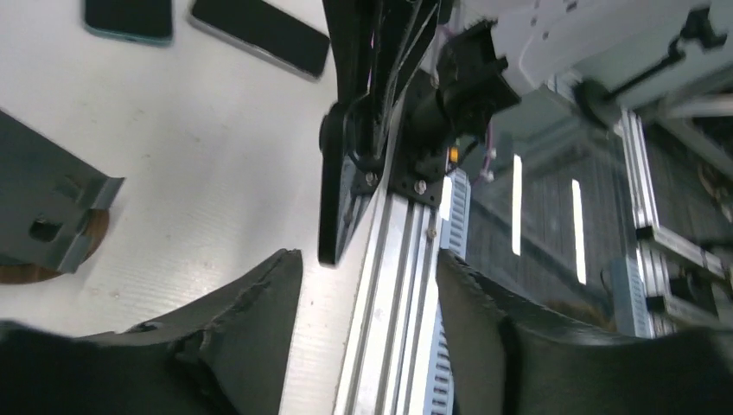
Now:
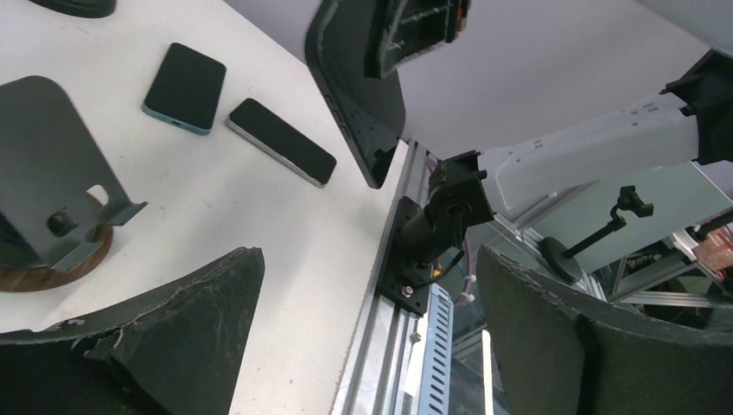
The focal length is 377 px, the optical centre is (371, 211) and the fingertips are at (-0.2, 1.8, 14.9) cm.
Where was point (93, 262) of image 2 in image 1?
[97, 241]
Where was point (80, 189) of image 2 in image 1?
[49, 190]
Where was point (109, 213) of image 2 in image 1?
[89, 197]
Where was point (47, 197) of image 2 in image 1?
[20, 212]
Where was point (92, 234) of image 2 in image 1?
[82, 223]
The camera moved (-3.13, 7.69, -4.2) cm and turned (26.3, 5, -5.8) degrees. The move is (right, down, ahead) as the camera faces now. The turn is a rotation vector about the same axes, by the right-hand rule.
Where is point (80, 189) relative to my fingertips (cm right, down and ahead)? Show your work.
Same point in image 1: (49, 190)
Lens distortion: small
With the camera's turn undone = (49, 190) rotated by (-26.3, -5, 5.8) degrees = (-42, 336)
Disparity in y = 336 - 189 = 147 px
Pixels from centre = 336 - 211 = 125 px
Depth = (focal length * move down - pixels from centre * move ahead) / disparity = (377 * 7.69 - 125 * (-4.2)) / 147 = (2899.13 - (-525)) / 147 = 3424.13 / 147 = 23.3 cm
Right of the camera ~ -18.3 cm
Down from the camera ~ -1.3 cm
Offset = (right, down, depth) - fingertips = (-18.3, -1.3, 23.3) - (-0.2, 1.8, 14.9) = (-18.1, -3.1, 8.4) cm
Would closing now pinch that exact spot? no
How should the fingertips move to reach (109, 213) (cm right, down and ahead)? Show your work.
Same point in image 1: (89, 197)
Lens distortion: small
With the camera's turn undone = (89, 197) rotated by (-26.3, -5, 5.8) degrees = (2, 349)
Disparity in y = 349 - 213 = 136 px
Pixels from centre = 349 - 211 = 138 px
Depth = (focal length * move down - pixels from centre * move ahead) / disparity = (377 * 7.69 - 138 * (-4.2)) / 136 = (2899.13 - (-579.6)) / 136 = 3478.73 / 136 = 25.6 cm
Right of the camera ~ -18.1 cm
Down from the camera ~ 0.2 cm
Offset = (right, down, depth) - fingertips = (-18.1, 0.2, 25.6) - (-0.2, 1.8, 14.9) = (-17.9, -1.6, 10.7) cm
Would closing now pinch that exact spot? no
